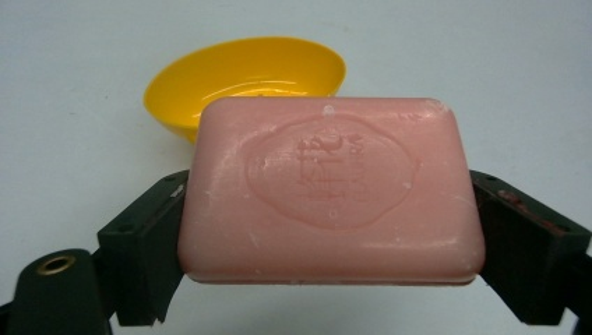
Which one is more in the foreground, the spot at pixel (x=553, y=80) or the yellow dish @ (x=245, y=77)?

the yellow dish @ (x=245, y=77)

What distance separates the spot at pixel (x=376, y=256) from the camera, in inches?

2.7 inches

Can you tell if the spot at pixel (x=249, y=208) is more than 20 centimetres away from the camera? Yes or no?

no

